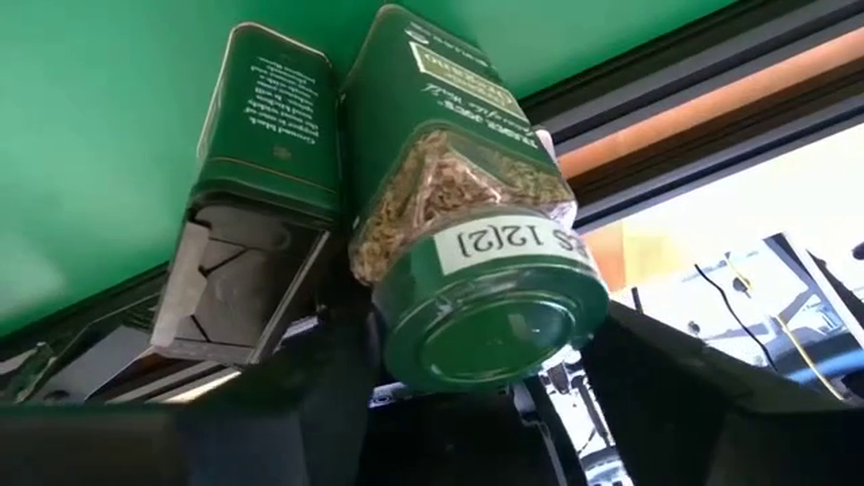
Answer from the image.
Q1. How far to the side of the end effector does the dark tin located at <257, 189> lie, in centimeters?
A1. Something like 5 cm to the left.

